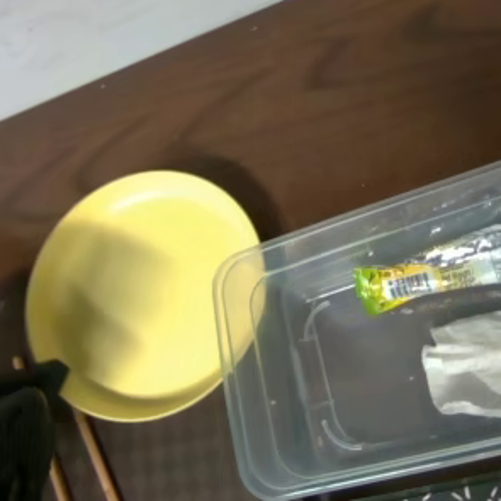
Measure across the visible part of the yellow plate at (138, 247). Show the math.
Real span ≈ 19.6 cm
Opposite edges: (101, 417), (167, 171)
Apparent span = √((167 − 101)² + (417 − 171)²) = 255 px
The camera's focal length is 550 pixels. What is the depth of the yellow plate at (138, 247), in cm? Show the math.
Distance = focal length × real span / apparent span = 550 × 19.6 / 255 = 42.3 cm
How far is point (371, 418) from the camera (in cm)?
36.2
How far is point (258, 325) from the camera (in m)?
0.34
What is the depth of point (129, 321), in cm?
44.8
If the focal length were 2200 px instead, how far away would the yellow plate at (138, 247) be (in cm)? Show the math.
Distance = focal length × real span / apparent span = 2200 × 19.6 / 255 = 169.1 cm
